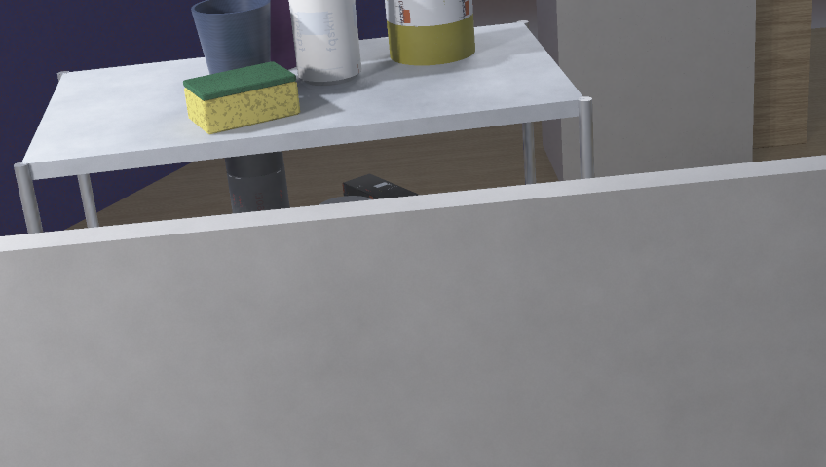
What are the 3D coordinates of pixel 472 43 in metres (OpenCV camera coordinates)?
(0.061, -0.193, 1.321)

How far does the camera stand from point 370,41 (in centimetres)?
140.3

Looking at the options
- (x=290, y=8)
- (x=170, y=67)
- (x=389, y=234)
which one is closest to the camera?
(x=389, y=234)

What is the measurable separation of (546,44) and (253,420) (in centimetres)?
379.7

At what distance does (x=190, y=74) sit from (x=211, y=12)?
10.3 centimetres

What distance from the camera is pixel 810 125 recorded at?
4.727 metres

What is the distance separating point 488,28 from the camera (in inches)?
55.55

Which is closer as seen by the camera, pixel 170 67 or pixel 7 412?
pixel 7 412

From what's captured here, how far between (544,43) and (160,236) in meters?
3.875

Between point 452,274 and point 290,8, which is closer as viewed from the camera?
point 452,274

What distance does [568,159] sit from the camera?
429.5 cm

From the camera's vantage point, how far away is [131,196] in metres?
4.638

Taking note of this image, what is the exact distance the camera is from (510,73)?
1253 mm

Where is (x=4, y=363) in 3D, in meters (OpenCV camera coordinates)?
(-0.213, 0.068, 0.681)

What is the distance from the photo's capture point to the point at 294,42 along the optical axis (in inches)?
49.77

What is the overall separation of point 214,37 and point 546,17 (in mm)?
3221

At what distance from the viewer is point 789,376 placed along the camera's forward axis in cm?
71.3
